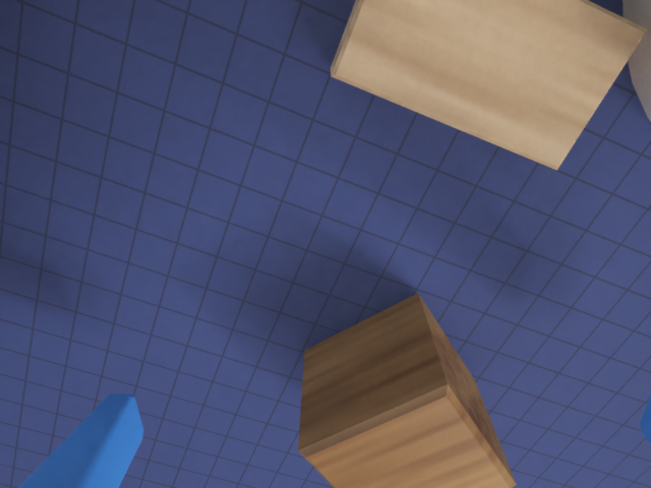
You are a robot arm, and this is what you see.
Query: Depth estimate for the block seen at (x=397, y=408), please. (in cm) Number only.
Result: 8.5
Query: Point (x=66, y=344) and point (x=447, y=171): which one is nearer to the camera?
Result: point (x=447, y=171)
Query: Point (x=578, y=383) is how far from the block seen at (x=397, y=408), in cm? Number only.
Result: 6.7
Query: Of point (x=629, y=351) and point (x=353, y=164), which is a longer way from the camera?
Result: point (x=629, y=351)
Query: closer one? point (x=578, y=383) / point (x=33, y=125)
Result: point (x=33, y=125)
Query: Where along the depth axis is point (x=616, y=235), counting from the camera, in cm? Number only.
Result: 10.3
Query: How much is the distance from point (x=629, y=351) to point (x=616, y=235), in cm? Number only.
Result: 3.5
